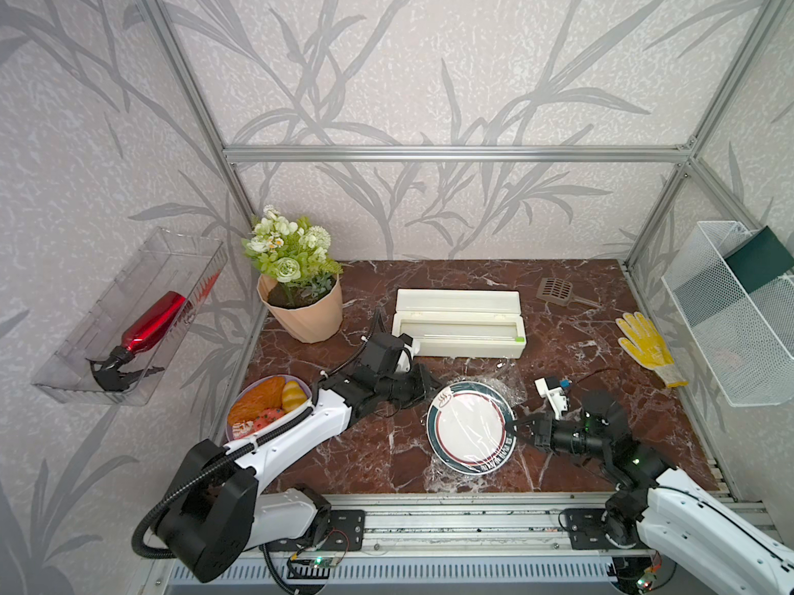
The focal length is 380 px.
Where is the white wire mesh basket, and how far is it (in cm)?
(774, 348), 61.3 cm
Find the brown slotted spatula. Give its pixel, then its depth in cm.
(559, 292), 112.2 cm
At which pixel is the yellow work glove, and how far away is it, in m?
(646, 346), 1.024 m
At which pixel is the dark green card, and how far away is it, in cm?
(760, 258), 74.2 cm
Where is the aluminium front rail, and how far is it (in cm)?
(436, 524), 76.3 cm
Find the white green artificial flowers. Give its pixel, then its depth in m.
(290, 255), 0.856 m
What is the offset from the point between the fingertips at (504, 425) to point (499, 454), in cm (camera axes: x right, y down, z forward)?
-1.6, 4.5, -3.1
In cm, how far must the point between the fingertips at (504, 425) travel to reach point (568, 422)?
12.7
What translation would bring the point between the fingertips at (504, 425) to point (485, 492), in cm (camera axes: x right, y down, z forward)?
-3.4, 15.7, 4.1
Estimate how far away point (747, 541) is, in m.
0.48
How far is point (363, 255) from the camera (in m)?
1.25
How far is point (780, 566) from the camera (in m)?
0.45
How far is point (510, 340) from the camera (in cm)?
95.2
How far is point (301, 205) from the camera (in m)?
1.11
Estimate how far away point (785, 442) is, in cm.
73.5
